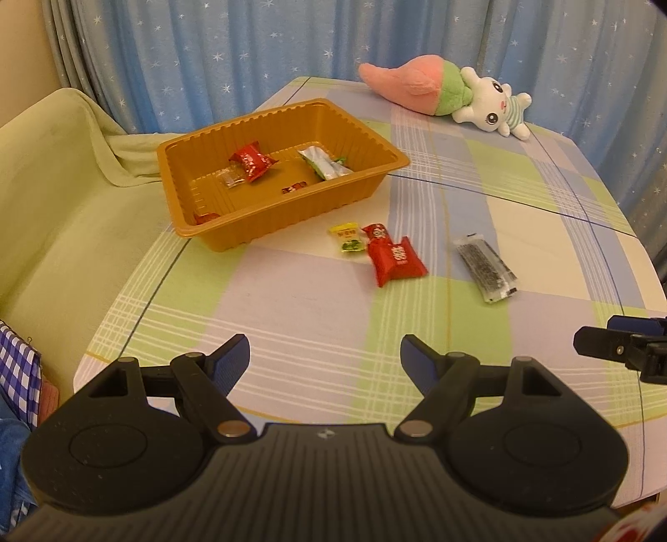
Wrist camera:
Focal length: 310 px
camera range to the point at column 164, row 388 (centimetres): 8
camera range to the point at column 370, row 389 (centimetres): 24
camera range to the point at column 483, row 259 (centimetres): 31
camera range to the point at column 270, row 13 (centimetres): 64
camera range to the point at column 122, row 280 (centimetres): 71
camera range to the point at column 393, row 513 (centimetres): 4
